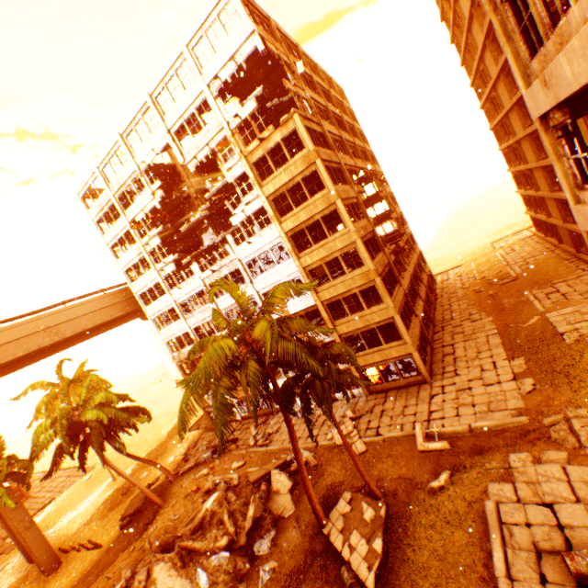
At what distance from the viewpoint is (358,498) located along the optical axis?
14305 millimetres

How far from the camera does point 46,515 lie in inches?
1305

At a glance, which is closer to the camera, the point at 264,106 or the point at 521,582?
the point at 521,582

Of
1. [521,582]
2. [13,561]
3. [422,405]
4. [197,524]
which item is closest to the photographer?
[521,582]

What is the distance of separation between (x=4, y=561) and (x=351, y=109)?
204 feet

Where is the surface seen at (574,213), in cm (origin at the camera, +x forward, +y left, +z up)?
(743, -709, 203)

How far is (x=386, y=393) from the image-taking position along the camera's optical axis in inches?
901

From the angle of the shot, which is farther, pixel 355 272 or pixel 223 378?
pixel 355 272

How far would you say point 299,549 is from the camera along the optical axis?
13969 mm

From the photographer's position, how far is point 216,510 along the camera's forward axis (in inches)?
682

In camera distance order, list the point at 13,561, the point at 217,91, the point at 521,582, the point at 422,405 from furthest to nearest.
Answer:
the point at 13,561 → the point at 217,91 → the point at 422,405 → the point at 521,582

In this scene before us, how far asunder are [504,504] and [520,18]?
1484cm

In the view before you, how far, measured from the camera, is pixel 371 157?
3925 cm

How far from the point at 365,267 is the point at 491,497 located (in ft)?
45.3

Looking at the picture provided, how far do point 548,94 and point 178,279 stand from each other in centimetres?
3782

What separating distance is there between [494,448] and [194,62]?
30.5 metres

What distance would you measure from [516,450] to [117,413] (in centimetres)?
2711

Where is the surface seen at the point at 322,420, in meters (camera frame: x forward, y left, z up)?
(23.92, -2.28, -10.28)

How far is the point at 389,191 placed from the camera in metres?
38.8

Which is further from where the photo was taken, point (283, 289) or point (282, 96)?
point (282, 96)

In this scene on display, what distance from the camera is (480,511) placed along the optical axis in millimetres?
11211

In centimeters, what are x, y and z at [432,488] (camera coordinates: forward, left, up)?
(1316, -619, -870)

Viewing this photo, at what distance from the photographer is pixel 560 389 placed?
14.8 metres
